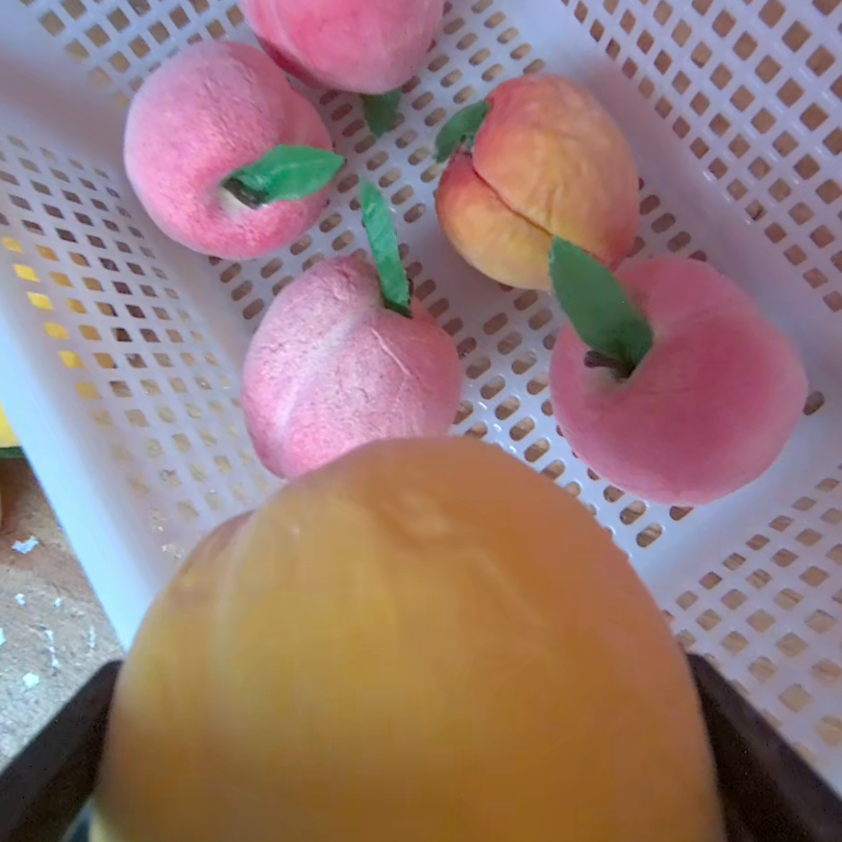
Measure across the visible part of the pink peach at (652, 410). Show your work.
Physical span ≈ 6.6 cm
Edges: (596, 471), (755, 303)
Apparent span = sqrt((755 - 596)^2 + (471 - 303)^2) = 231 px
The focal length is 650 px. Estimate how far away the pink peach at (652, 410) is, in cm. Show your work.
Distance from the camera = focal length * physical span / apparent span = 650 * 6.6 / 231 = 18.6 cm
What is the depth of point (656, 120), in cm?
26.8
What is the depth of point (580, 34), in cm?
28.0
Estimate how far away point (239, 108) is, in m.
0.218
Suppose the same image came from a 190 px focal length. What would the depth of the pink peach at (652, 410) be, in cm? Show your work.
Distance from the camera = focal length * physical span / apparent span = 190 * 6.6 / 231 = 5.4 cm
